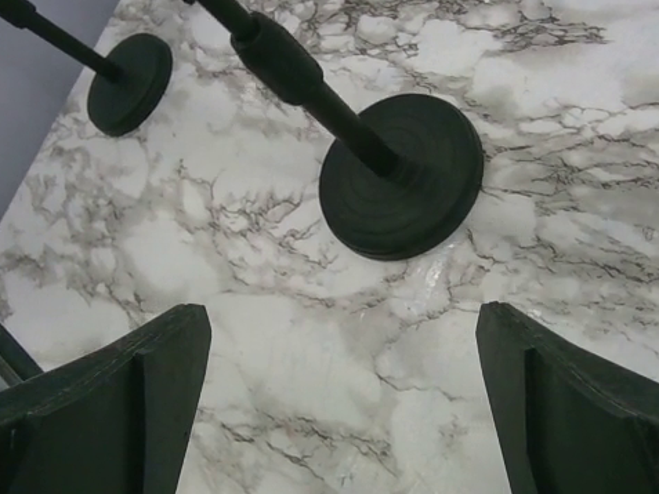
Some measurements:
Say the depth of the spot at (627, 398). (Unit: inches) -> 3.0
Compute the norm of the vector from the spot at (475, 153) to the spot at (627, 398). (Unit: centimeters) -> 24.6
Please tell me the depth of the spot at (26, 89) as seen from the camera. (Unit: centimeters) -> 63.5
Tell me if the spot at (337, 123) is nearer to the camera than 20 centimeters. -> No.
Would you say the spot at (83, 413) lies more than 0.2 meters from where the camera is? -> No.
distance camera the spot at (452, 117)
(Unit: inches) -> 12.6
